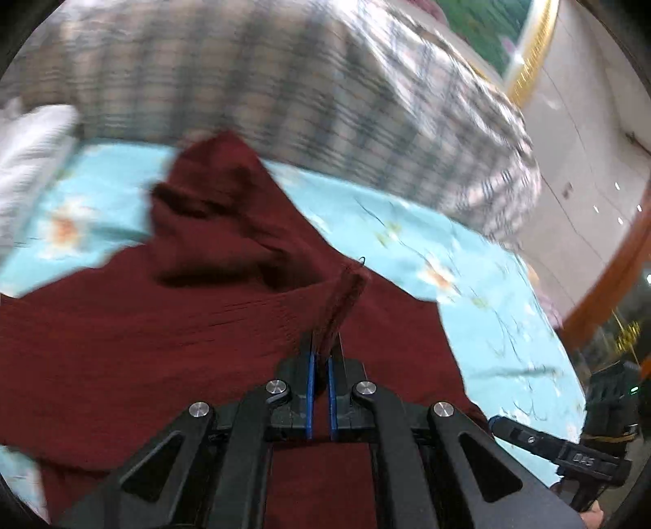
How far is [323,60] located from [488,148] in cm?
46.6

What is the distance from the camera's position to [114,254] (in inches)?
7.73

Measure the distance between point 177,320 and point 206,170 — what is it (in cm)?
19.8

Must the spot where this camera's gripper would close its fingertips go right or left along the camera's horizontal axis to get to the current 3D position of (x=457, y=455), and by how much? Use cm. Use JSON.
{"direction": "right", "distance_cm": 3.9}

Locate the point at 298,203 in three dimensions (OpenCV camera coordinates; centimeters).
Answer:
(-3.3, -10.6, 37.2)

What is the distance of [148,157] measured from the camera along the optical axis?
28.5 centimetres

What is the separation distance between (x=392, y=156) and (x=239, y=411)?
1.550ft

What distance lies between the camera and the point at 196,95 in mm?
273

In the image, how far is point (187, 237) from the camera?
0.22 m

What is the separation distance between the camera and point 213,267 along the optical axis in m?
0.23

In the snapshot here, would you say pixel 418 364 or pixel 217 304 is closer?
pixel 217 304

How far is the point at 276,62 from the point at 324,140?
0.512 feet

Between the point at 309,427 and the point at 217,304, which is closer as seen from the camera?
the point at 309,427

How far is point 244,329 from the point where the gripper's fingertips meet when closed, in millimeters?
122

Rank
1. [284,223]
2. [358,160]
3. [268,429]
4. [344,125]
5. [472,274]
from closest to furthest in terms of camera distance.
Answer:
[268,429]
[284,223]
[344,125]
[358,160]
[472,274]

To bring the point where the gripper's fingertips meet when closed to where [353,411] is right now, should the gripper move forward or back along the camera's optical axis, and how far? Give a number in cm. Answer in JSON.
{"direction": "back", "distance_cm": 5.6}

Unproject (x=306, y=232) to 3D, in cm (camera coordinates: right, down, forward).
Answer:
(-1.8, -5.1, 31.7)

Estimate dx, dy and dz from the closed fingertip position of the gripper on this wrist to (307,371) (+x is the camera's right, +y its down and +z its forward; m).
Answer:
(-0.005, 0.005, -0.033)

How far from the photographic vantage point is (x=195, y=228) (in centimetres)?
24.2

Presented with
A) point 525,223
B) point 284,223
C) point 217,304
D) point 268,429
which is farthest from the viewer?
point 525,223

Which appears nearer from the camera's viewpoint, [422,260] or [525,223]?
[422,260]

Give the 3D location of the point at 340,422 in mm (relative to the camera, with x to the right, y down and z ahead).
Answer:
(6, 47, 69)

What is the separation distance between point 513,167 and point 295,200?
67.2 centimetres

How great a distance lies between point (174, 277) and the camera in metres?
0.22

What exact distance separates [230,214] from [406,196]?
367 mm

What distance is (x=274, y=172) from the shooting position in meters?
0.37

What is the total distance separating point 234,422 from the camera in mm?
63
